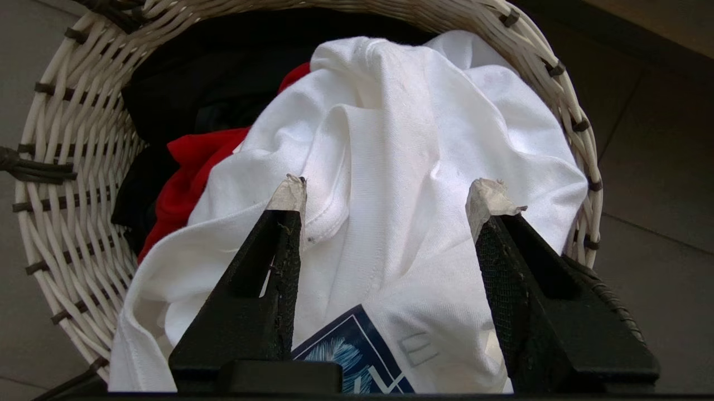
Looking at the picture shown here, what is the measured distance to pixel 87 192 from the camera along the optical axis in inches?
10.48

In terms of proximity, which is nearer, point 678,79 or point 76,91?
point 76,91

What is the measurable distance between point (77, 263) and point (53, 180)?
61mm

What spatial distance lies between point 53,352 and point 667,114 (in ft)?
3.32

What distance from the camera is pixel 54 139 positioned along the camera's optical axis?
0.22m

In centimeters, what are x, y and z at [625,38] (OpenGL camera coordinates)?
(35.5, 22.0, -47.2)

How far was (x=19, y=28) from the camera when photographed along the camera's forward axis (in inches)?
18.27

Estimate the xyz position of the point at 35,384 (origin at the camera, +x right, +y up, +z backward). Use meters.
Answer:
(-0.524, -0.292, -0.581)

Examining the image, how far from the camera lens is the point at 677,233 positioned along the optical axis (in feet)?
1.85

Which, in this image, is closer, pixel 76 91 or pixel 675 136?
pixel 76 91

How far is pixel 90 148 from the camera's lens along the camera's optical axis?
0.25 m

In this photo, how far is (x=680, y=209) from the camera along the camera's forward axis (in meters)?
0.56

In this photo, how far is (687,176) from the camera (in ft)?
1.79

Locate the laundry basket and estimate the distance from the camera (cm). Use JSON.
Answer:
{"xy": [61, 184], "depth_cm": 23.7}

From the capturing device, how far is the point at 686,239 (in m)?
0.56

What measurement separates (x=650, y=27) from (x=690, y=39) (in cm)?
4.8

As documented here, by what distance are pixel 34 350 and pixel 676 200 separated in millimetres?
1039

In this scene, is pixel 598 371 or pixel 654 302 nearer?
pixel 598 371

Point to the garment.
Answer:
(401,133)
